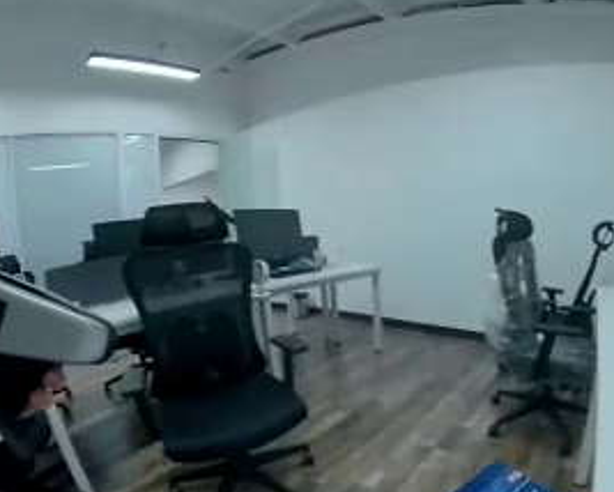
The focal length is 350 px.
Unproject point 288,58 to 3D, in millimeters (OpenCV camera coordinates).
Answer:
(-309, -2287, 4447)

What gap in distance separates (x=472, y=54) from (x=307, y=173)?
2.099 meters

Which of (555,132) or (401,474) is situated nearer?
(401,474)

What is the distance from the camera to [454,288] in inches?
116.76

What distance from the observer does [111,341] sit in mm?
193

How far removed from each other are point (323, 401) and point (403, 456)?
0.766m

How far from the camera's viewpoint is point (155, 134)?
14.095 ft

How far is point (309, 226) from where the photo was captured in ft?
13.682

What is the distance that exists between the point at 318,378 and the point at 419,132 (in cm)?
235.2

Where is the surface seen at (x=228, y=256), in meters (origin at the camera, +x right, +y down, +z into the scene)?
(-0.324, 0.036, 1.533)

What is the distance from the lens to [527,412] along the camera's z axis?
137.0 centimetres

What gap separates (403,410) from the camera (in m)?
1.790

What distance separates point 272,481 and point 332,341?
6.846 feet

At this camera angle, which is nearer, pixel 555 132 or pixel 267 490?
pixel 267 490

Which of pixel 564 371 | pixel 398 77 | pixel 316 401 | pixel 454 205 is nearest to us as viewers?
pixel 564 371

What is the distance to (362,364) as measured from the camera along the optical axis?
101.25 inches

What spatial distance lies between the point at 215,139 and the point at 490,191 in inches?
137.05

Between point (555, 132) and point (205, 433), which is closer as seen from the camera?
point (205, 433)

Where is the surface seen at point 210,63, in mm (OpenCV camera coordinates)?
(-1286, -2329, 4671)

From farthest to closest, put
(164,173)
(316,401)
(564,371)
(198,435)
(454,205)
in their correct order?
1. (164,173)
2. (454,205)
3. (316,401)
4. (564,371)
5. (198,435)

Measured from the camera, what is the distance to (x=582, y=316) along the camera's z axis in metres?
1.606

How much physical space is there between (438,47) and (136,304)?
3206mm

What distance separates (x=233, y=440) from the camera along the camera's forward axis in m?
1.013
